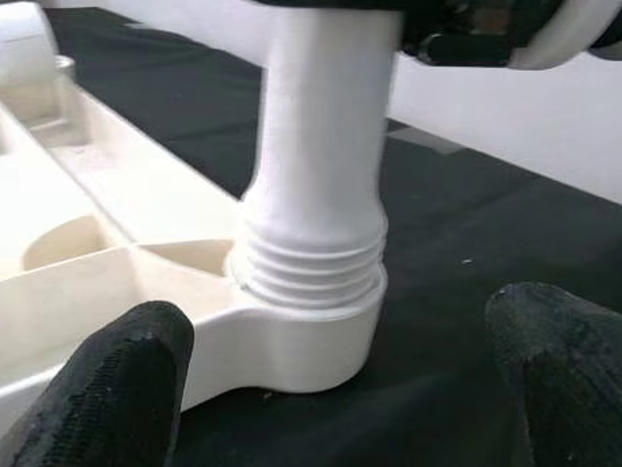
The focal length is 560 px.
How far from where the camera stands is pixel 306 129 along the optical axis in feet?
0.549

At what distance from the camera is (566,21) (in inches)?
5.50

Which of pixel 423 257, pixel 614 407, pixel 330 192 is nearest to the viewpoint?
pixel 614 407

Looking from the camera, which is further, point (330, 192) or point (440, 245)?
point (440, 245)

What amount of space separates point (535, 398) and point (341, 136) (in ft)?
0.346

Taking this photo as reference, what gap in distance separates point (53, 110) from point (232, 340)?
1.062 ft

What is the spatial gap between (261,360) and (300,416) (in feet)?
0.088

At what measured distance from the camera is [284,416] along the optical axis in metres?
0.203

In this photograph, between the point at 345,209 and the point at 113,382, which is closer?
the point at 113,382

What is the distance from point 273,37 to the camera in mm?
162

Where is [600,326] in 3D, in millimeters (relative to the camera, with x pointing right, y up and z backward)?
(40, -13, -75)

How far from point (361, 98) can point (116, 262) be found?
4.68 inches

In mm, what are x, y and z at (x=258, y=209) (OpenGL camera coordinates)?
(-18, 8, -187)

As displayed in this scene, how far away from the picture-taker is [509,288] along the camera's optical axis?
9.8 cm

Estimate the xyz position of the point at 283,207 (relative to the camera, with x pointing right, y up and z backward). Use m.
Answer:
(-0.009, 0.009, -0.182)

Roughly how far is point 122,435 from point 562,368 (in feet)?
0.192

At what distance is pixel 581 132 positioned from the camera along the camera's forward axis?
1.335 ft

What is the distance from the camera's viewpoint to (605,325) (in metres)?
0.075

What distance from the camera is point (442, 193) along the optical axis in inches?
15.48

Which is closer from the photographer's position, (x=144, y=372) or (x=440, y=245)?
(x=144, y=372)

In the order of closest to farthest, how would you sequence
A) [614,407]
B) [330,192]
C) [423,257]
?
[614,407]
[330,192]
[423,257]

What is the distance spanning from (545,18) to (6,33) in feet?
1.222

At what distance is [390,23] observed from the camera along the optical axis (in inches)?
5.91
